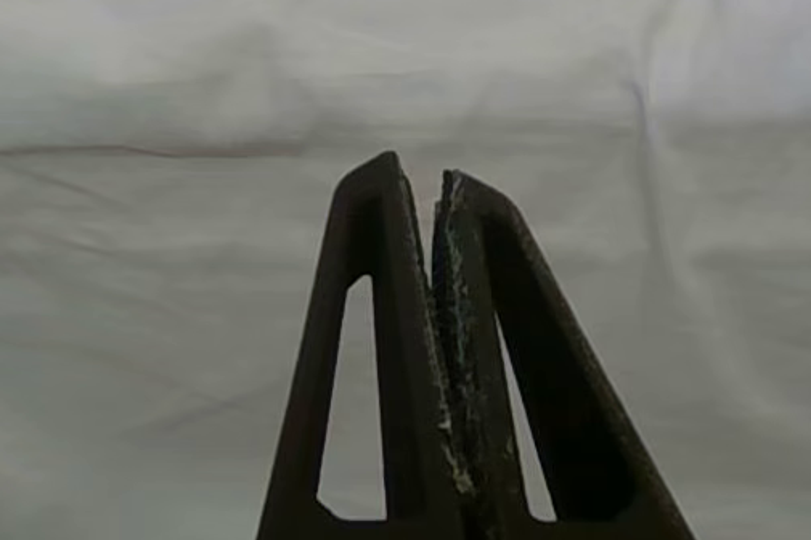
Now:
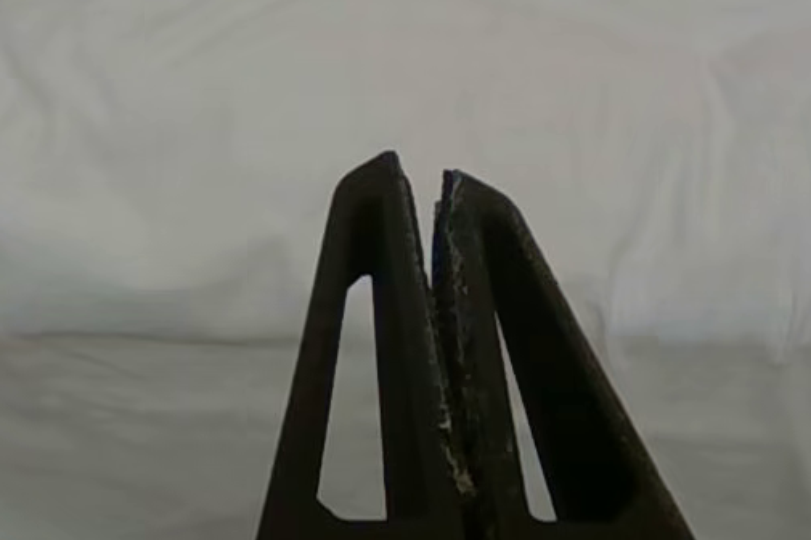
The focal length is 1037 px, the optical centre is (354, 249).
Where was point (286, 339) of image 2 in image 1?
[283, 140]
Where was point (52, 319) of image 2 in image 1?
[18, 127]
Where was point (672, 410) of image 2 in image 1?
[729, 212]
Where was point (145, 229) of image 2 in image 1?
[120, 21]
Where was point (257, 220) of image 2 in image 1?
[245, 5]
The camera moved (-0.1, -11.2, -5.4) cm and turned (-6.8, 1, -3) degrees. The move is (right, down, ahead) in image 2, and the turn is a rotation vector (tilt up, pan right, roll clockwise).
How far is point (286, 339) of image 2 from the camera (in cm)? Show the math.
Match in image 1: (283, 140)
Lens distortion: small
With the camera's turn undone = (283, 140) rotated by (6.8, -1, 3) degrees = (272, 9)
Parallax in y = 9 - 339 = -330 px
Pixels from centre = 9 - 249 = -240 px
Depth = (focal length * move down - pixels from centre * move ahead) / parallax = (1037 * (-11.2) - (-240) * (-5.4)) / (-330) = (-11614.4 - 1296) / (-330) = -12910.4 / (-330) = 39.1 cm
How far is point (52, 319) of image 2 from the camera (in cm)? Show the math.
Match in image 1: (18, 127)
Lens distortion: small
With the camera's turn undone = (18, 127) rotated by (6.8, -1, 3) degrees = (0, -20)
Parallax in y = -20 - 319 = -339 px
Pixels from centre = -20 - 249 = -269 px
Depth = (focal length * move down - pixels from centre * move ahead) / parallax = (1037 * (-11.2) - (-269) * (-5.4)) / (-339) = (-11614.4 - 1452.6) / (-339) = -13067 / (-339) = 38.5 cm
